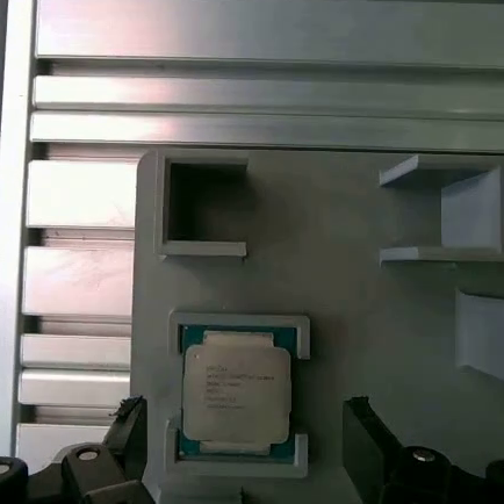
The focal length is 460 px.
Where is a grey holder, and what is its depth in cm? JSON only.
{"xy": [469, 191], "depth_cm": 18.0}
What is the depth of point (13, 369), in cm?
20.7
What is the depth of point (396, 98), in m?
0.212
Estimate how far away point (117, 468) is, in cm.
10.1
